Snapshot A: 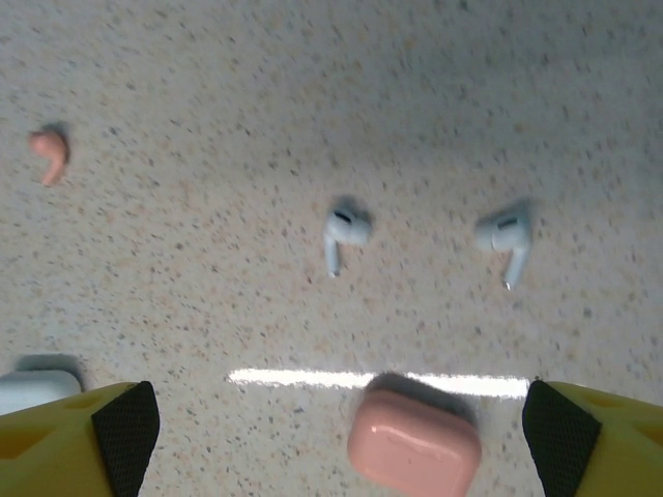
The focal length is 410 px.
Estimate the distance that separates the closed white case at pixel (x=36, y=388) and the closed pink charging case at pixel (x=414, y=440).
~22.8 cm
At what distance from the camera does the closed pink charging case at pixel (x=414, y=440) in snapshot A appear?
~18.2 cm
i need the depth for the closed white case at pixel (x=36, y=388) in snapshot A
~24.6 cm
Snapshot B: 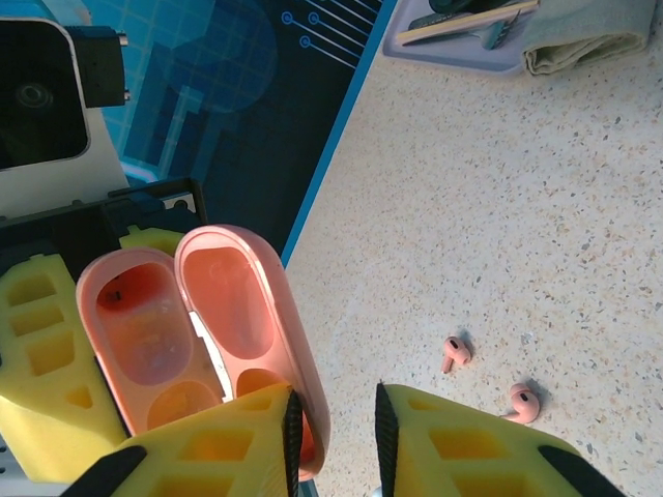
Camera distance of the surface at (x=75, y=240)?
~13.6 cm
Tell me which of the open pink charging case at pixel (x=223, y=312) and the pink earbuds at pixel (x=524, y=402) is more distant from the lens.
The pink earbuds
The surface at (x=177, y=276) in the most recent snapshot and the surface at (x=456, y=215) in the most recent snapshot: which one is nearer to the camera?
The surface at (x=177, y=276) in the most recent snapshot
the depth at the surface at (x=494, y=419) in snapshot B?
~7.0 cm
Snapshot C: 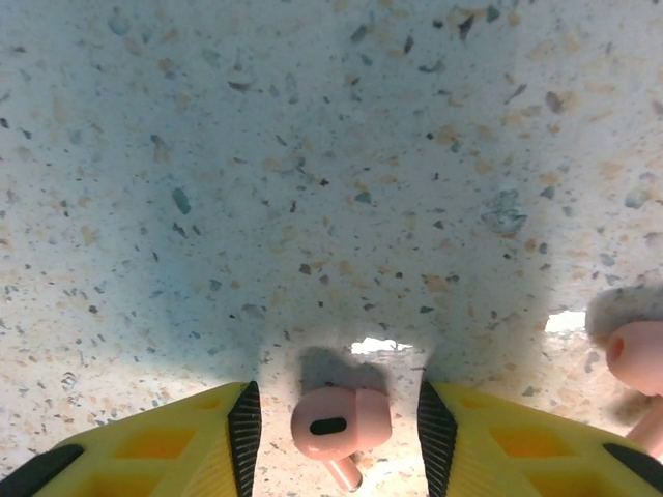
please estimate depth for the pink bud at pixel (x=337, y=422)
~8.5 cm
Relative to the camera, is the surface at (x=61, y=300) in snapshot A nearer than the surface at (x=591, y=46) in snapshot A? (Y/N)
N
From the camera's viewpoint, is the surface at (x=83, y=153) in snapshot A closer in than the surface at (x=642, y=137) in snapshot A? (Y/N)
N
